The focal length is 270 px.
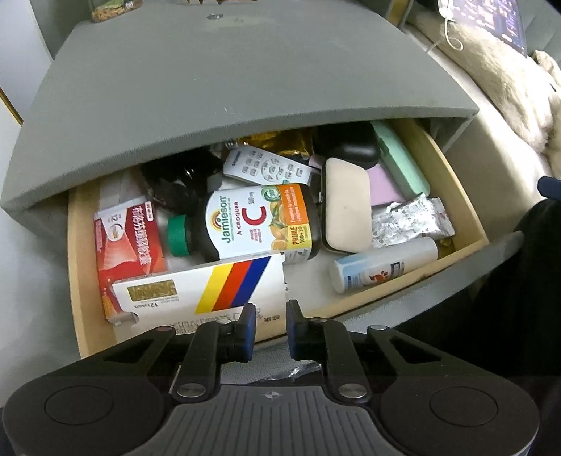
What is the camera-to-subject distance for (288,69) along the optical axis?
21.7 centimetres

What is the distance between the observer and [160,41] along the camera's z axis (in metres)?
0.226

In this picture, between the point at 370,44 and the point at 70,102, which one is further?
the point at 370,44

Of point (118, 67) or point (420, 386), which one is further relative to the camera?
point (118, 67)

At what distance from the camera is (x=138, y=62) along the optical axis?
0.680 feet

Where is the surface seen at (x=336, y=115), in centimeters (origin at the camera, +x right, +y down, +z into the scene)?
(4.4, -8.9, 20.4)

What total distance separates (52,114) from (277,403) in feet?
0.914

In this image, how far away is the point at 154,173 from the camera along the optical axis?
26.2cm

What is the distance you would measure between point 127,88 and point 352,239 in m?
0.244

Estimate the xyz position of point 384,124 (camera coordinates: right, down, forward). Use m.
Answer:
(0.139, -0.143, 0.338)

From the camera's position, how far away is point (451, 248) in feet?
0.984

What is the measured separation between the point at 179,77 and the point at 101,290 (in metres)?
0.204

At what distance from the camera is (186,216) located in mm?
253

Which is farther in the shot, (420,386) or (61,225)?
(61,225)

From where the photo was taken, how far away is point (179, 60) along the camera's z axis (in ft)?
0.691

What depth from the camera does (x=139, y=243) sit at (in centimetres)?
24.7

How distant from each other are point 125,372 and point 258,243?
0.168m
